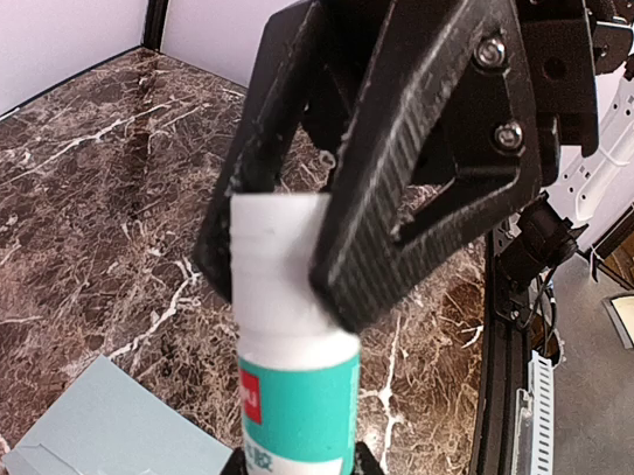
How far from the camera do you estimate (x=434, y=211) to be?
8.0 cm

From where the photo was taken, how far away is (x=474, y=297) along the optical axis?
1.643ft

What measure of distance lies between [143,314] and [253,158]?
0.30m

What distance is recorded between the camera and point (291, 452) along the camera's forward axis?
0.213ft

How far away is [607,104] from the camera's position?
0.53 metres

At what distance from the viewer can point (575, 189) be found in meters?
0.41

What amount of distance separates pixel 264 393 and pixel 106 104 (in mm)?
577

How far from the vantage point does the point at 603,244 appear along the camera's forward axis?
67.8 cm

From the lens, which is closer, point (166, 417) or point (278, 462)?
point (278, 462)

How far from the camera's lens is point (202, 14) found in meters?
0.67

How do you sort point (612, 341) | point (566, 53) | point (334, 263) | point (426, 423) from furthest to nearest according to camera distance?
point (612, 341) → point (426, 423) → point (566, 53) → point (334, 263)

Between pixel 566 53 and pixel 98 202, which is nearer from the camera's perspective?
pixel 566 53

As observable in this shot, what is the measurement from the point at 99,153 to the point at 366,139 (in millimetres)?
477

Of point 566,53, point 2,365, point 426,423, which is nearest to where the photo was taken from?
point 566,53

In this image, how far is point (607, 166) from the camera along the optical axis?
14.51 inches

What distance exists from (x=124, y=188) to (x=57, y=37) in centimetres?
32.2

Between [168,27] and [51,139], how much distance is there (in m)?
0.41

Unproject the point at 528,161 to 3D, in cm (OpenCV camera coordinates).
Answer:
(5.4, -1.9, 9.1)

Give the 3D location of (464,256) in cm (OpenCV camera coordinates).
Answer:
(21.2, 2.6, 55.1)

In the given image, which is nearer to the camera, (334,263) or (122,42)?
(334,263)

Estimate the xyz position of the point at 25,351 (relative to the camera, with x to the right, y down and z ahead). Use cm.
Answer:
(-24.1, 9.4, 26.1)

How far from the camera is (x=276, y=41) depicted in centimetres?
9.3

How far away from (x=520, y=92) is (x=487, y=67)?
0.01 meters
